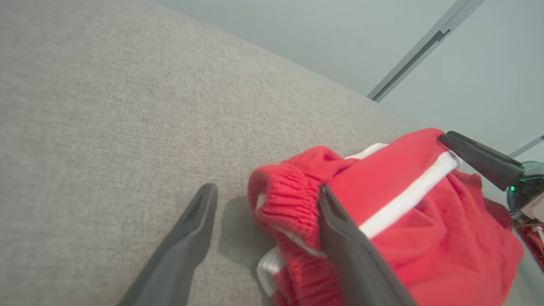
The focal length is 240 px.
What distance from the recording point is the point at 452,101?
834 millimetres

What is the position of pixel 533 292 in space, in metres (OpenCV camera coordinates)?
(0.300, 0.159, 0.248)

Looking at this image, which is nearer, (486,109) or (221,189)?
(221,189)

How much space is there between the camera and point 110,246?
0.081m

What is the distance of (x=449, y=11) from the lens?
602 millimetres

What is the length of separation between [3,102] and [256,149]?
0.117 m

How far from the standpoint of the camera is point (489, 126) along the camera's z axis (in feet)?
3.138

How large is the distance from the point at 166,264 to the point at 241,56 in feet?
0.669

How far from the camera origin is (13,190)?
0.076 metres

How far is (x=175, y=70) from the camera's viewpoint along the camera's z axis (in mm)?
162

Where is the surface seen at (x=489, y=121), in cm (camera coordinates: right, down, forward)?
(84.9, -12.6, 93.0)

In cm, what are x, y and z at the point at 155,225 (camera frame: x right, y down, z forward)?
(-4.7, 2.9, 9.3)

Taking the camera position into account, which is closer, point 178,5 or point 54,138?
point 54,138

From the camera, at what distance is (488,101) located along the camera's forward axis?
852 millimetres

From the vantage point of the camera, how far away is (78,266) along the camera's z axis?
0.238ft

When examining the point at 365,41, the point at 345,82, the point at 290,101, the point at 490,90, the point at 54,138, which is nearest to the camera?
the point at 54,138

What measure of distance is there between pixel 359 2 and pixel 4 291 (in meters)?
0.671

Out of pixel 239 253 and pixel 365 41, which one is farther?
pixel 365 41

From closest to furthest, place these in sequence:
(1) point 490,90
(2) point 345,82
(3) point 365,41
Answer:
(3) point 365,41
(2) point 345,82
(1) point 490,90

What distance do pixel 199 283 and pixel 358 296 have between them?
5.9 cm

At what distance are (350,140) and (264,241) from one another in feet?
0.473

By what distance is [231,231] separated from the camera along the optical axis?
108 millimetres

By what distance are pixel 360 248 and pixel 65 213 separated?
0.100 meters
